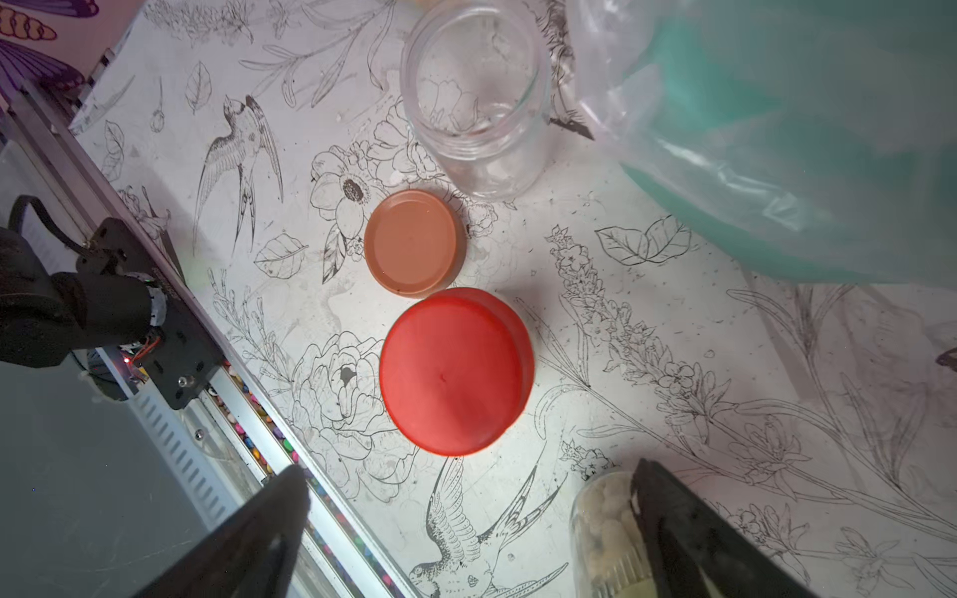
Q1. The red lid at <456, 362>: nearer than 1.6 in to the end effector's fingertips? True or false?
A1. false

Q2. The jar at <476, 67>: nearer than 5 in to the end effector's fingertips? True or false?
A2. false

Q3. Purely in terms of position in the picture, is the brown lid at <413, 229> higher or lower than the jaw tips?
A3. higher

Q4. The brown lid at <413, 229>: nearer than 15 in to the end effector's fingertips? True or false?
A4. true

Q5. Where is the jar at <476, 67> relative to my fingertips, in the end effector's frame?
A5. 0.1 in right / 4.3 in up / 6.2 in forward

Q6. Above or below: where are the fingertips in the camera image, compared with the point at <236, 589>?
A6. above

